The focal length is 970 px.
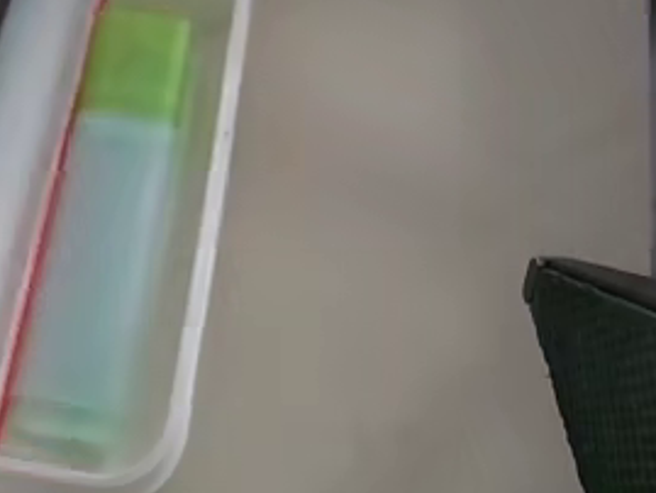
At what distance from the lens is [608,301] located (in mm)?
95

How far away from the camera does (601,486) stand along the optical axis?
9.5cm

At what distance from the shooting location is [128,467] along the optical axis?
0.637 ft

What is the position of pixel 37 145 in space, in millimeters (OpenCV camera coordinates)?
(-72, -25, 231)

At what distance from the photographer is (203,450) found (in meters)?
0.203

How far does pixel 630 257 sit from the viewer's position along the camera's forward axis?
24.4cm

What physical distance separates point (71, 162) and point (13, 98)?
2.7 centimetres

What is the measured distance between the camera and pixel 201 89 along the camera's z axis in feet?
0.802

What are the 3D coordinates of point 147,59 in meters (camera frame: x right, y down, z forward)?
(-0.046, -0.048, 0.243)

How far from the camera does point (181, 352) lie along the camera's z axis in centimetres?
20.6

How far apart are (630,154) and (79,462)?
0.516 ft

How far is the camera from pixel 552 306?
107 millimetres

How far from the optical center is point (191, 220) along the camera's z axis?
8.88 inches

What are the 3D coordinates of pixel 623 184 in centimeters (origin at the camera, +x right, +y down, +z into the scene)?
(7.1, -1.6, 25.4)
